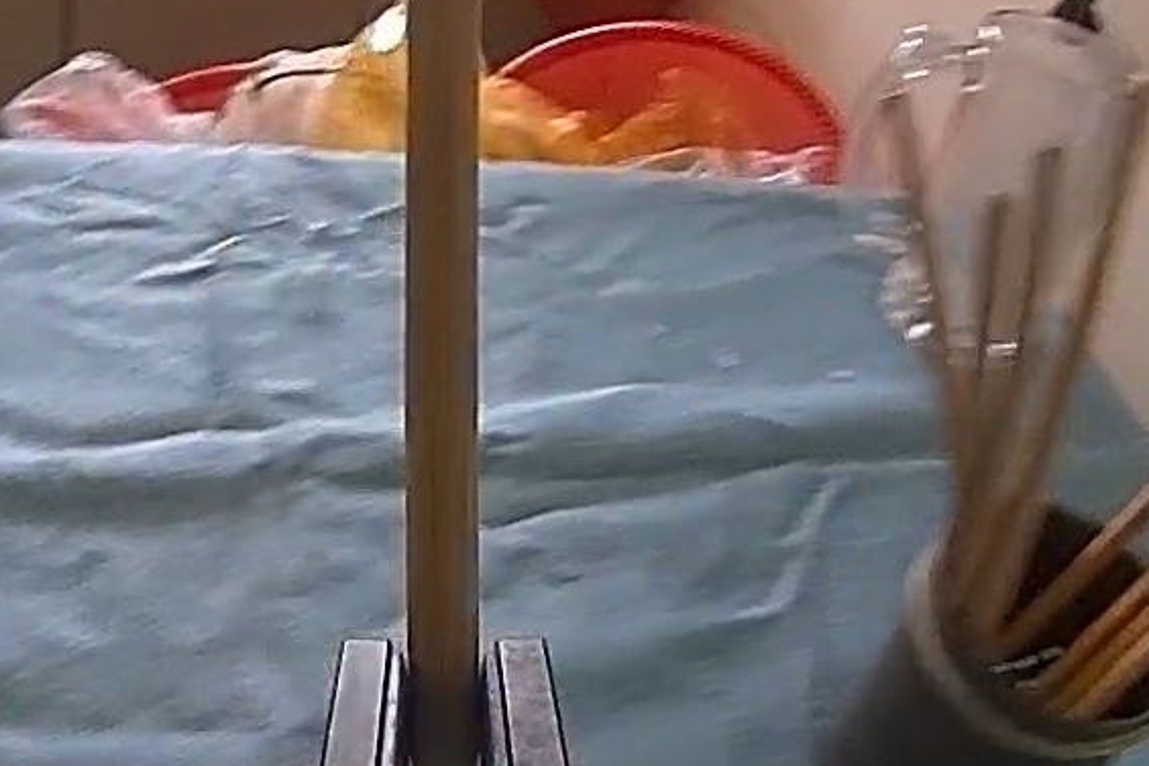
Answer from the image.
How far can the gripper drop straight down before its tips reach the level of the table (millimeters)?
206 mm.
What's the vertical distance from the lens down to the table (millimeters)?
314 mm.
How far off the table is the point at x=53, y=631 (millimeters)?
0 mm.
